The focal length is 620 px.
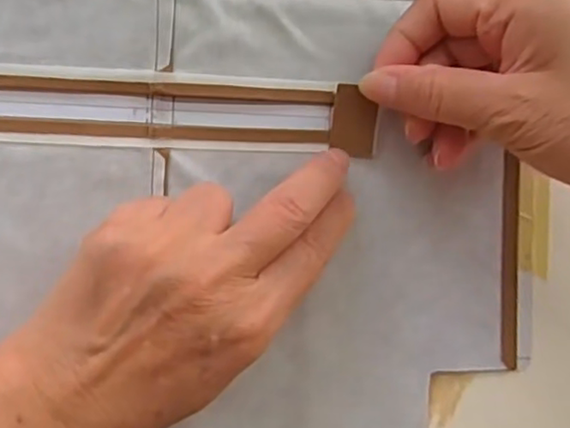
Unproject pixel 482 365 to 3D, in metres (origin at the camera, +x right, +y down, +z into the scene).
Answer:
(0.089, 0.069, 0.331)

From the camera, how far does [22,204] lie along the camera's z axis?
0.254 m

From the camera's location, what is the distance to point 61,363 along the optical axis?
23.0 centimetres

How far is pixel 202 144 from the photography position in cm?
27.5

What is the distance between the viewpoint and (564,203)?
0.335m

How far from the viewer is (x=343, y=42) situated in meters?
0.289

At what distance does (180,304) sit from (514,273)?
17.9cm

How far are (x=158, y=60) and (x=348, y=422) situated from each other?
188mm

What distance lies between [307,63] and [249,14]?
0.035 m

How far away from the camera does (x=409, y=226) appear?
0.312 metres

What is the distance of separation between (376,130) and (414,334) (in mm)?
98

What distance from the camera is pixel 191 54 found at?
0.267 m

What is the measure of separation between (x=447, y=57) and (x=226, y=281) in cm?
14.4

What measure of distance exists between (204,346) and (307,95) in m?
0.124

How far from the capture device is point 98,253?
22.8 cm

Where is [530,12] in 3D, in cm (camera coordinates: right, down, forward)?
(8.9, -7.7, 24.7)

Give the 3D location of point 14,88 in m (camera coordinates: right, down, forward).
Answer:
(-0.116, -0.053, 0.247)

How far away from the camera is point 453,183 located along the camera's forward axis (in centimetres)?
31.3

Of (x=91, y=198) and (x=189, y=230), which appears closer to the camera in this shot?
(x=189, y=230)
